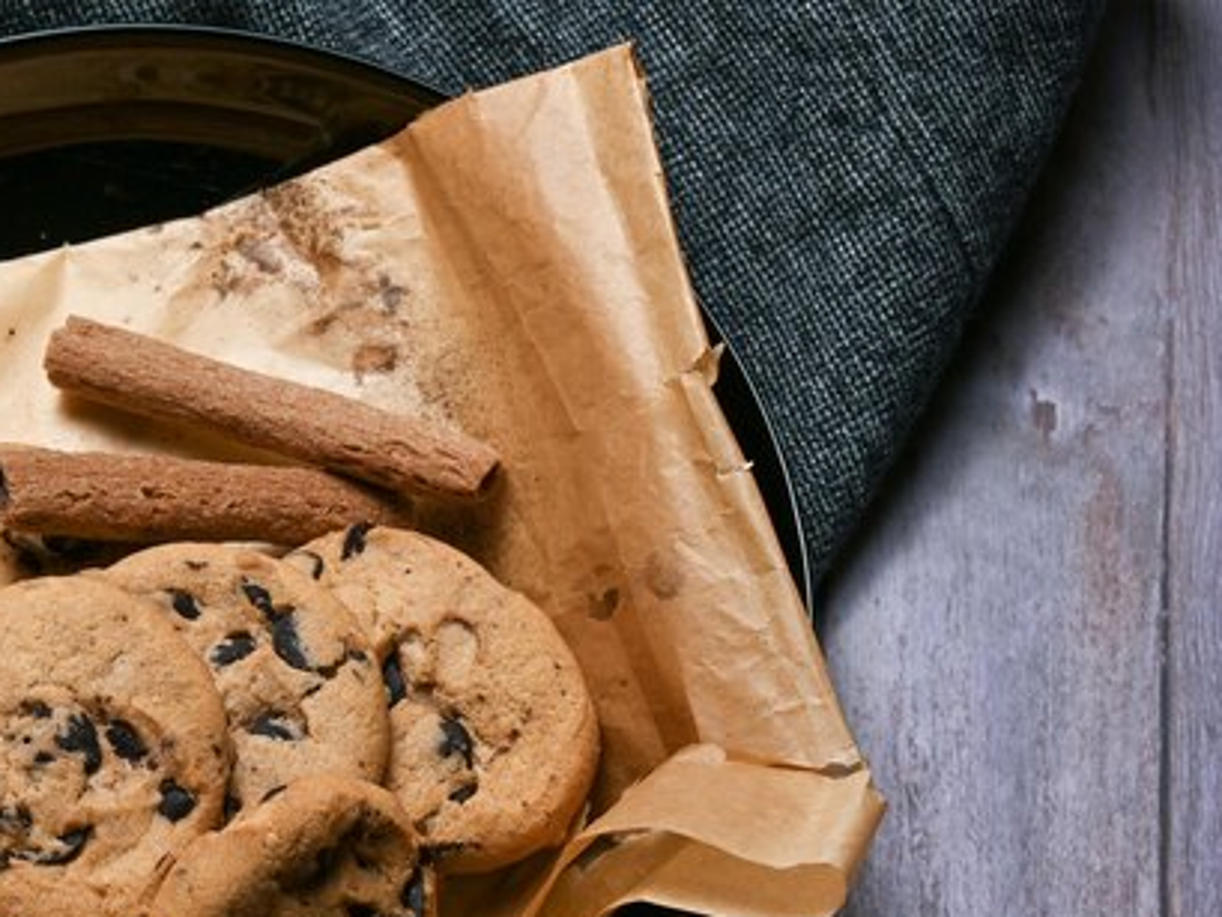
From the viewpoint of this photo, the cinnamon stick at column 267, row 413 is 57.5 cm away.
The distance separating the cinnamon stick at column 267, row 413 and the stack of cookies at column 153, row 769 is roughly 7.4 cm.
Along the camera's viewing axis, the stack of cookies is 53.4 cm out.
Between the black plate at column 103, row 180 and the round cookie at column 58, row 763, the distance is 12.0 cm.
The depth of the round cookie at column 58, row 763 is 53.4 cm.
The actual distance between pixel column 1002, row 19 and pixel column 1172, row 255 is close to 6.1 cm.
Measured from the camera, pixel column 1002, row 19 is 61.7 cm away.
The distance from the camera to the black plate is 59.9 cm.
